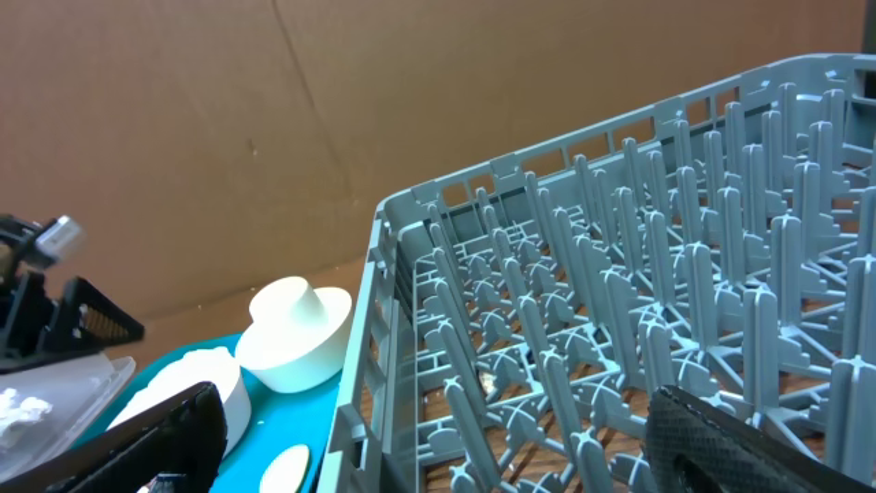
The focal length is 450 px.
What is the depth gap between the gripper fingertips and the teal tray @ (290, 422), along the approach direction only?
about 21.1 centimetres
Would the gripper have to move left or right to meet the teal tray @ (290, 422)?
left
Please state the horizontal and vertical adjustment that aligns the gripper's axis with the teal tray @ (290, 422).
12.5 centimetres to the left, then 22.7 centimetres down
